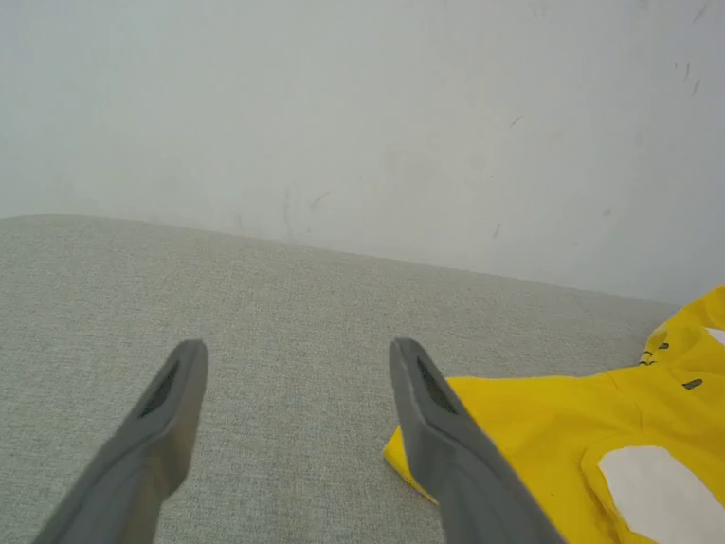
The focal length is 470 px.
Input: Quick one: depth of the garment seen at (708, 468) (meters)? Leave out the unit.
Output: 0.242
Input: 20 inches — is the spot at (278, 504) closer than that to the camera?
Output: yes
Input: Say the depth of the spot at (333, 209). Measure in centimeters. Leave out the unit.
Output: 58.1
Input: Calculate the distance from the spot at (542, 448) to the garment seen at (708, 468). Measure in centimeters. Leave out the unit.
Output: 8.4
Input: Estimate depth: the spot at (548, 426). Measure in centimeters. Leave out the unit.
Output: 24.6
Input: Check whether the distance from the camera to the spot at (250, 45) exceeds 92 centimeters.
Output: no
